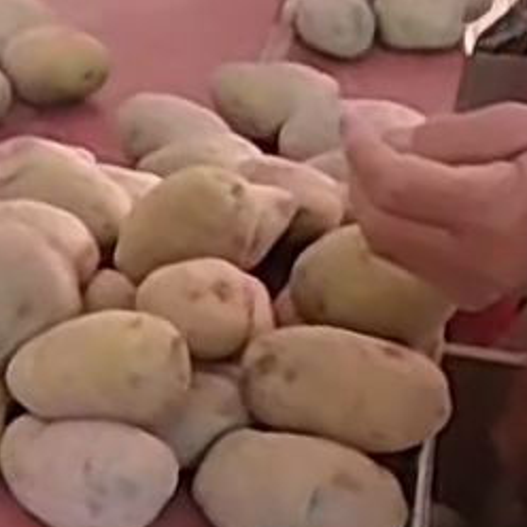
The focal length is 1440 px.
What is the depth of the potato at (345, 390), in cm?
64.8
